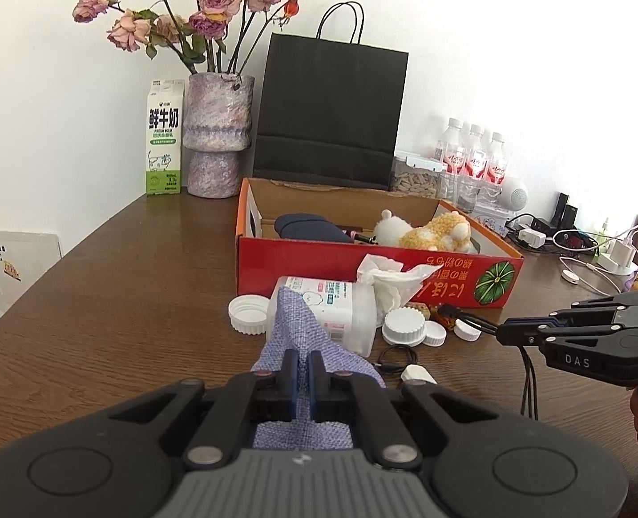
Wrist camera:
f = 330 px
the spot at [203, 260] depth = 385 millimetres.
the spot at [190, 78] distance from viewpoint = 517 millimetres.
the spot at [161, 309] z-depth = 286 millimetres.
Distance (the spot at [205, 319], the spot at [50, 277]) = 215 millimetres.
closer to camera (the spot at [205, 319] vs the spot at [469, 163]) = The spot at [205, 319].
distance from camera to the spot at [51, 149] = 619 millimetres.
